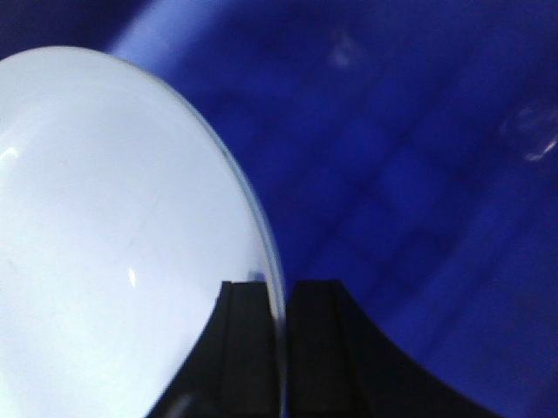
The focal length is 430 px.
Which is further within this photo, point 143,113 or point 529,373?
point 529,373

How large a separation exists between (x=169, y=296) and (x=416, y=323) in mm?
134

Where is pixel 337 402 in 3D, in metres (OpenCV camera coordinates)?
(0.010, 0.036, 0.074)

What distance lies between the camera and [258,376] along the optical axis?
0.08 metres

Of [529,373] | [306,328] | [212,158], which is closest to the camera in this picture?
[306,328]

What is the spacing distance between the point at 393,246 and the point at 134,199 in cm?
13.5

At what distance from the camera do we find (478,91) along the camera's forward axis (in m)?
0.23

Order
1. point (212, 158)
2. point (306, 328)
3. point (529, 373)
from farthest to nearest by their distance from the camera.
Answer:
point (529, 373)
point (212, 158)
point (306, 328)

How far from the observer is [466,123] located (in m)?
0.23

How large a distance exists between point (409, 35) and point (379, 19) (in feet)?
0.06

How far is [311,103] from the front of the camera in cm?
23.2

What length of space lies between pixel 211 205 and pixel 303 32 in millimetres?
144

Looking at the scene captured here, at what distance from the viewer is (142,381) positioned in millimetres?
144

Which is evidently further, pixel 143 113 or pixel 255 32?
pixel 255 32

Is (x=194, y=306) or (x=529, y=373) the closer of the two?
(x=194, y=306)

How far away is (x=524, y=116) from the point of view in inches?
8.90

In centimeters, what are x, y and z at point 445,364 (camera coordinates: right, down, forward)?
(8.3, 8.4, 21.7)

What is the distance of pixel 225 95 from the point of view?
233mm

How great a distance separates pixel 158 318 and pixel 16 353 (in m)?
0.06

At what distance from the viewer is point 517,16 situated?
0.23m

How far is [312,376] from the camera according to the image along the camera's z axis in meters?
0.08

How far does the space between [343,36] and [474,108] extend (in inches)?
3.13

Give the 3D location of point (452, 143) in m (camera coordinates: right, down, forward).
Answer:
(0.091, -0.027, 0.227)
